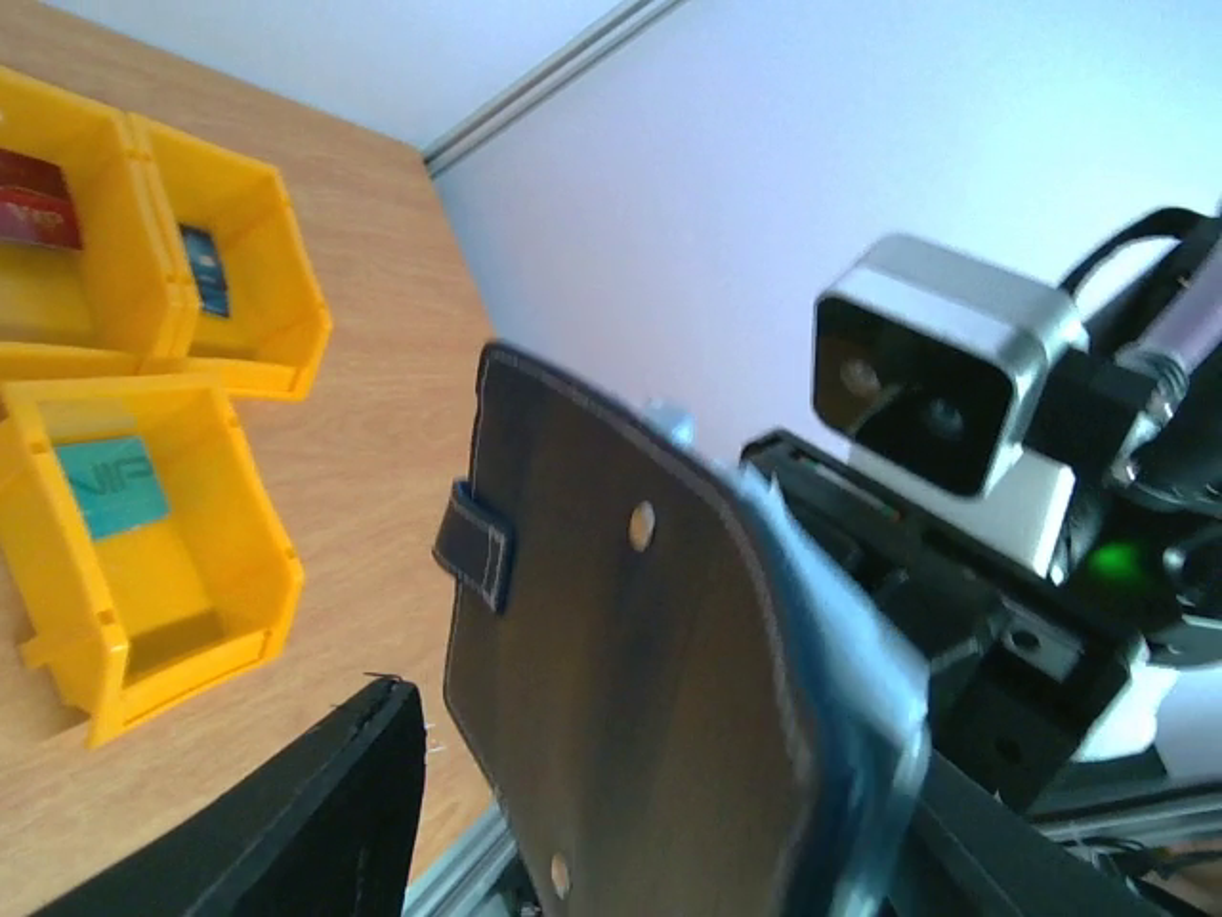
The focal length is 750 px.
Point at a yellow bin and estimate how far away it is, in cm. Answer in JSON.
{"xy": [149, 610], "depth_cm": 44.4}
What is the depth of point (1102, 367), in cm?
12.9
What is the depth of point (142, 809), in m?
0.402
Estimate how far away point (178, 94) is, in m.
0.632
